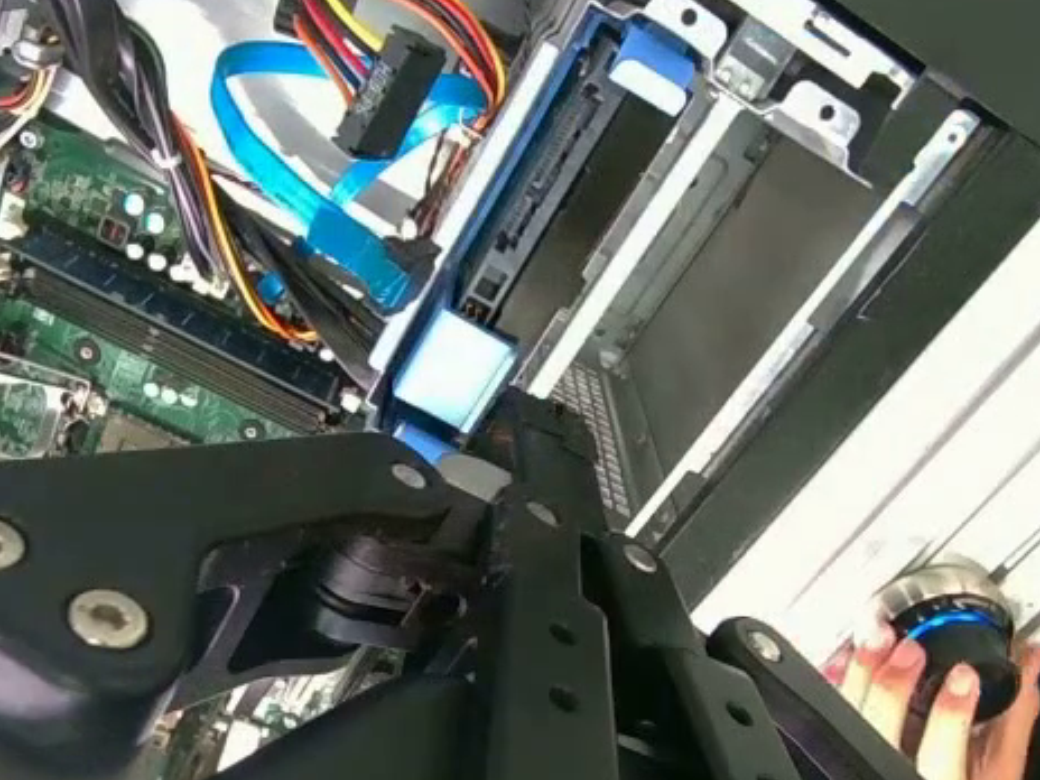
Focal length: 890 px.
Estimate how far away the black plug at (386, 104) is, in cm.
16.6
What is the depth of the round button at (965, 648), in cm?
40.7
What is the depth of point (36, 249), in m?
0.33
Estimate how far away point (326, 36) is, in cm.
18.1
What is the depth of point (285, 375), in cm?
35.3
